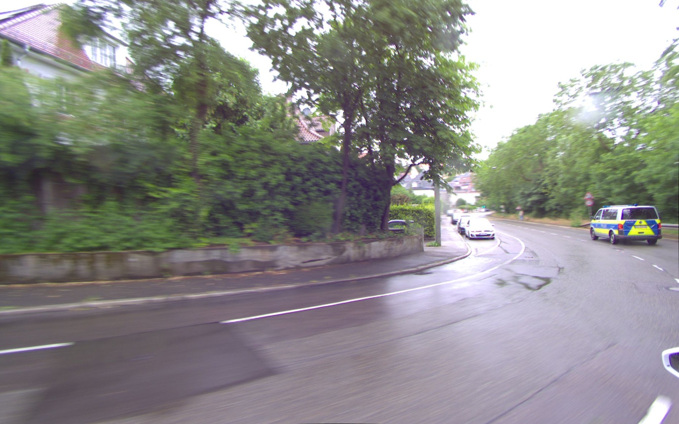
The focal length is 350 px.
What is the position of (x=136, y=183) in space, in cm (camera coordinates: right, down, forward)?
(-499, -72, 846)

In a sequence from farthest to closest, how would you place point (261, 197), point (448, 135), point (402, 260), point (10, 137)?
1. point (402, 260)
2. point (448, 135)
3. point (261, 197)
4. point (10, 137)

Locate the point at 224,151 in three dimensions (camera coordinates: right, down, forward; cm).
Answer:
(-319, -164, 943)

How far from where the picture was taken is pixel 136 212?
8.65 metres

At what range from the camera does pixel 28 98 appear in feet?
23.4

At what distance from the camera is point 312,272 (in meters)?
9.56

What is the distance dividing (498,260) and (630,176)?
1975 centimetres

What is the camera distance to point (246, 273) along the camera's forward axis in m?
8.98

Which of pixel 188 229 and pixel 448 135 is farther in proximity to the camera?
pixel 448 135

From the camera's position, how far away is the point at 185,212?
839 cm

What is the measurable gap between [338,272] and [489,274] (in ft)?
14.4

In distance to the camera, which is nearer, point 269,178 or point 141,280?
point 141,280

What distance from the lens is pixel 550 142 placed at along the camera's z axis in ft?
155

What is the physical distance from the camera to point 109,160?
820 centimetres

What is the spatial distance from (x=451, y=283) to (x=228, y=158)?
21.3 ft

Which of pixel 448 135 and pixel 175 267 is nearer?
pixel 175 267

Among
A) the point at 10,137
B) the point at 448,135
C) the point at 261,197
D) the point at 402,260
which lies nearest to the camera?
the point at 10,137

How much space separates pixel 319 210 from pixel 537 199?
158 ft

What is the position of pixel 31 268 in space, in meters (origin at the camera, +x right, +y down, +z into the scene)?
(-6.14, 1.02, 6.88)

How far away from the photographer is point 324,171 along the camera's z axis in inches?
442

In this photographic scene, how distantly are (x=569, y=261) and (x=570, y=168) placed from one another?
33.1 m

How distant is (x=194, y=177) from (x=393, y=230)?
9.26 metres

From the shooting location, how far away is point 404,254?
1403 centimetres
